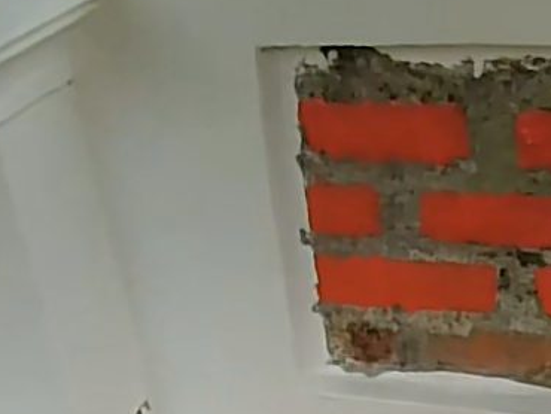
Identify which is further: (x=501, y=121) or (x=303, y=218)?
(x=303, y=218)

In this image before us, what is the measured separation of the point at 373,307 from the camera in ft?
2.040

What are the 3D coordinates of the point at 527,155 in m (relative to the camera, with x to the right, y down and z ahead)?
(0.156, -0.032, 0.516)

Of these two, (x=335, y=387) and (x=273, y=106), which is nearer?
(x=273, y=106)

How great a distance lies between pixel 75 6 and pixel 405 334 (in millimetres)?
316

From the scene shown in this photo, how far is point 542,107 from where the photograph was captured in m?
0.506

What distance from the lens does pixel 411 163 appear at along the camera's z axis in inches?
22.02

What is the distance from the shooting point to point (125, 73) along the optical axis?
22.94 inches

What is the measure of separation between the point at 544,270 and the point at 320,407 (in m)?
0.210

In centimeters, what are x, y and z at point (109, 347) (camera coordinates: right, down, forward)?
(-12.7, 10.8, 68.8)

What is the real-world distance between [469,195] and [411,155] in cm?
4.6

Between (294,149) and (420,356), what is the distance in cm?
18.2

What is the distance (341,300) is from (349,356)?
48mm

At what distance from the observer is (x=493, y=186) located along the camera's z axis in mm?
536

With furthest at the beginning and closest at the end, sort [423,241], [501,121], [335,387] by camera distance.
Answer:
[335,387] > [423,241] > [501,121]

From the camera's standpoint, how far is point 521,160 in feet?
1.700

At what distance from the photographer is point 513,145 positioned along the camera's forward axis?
52.1cm

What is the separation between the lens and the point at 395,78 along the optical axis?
53.4cm

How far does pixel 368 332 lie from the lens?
0.630m

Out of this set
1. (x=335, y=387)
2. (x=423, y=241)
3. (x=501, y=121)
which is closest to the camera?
(x=501, y=121)

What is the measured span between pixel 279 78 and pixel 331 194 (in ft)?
0.312

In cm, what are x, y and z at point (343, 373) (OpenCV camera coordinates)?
(5.2, 12.5, 65.2)
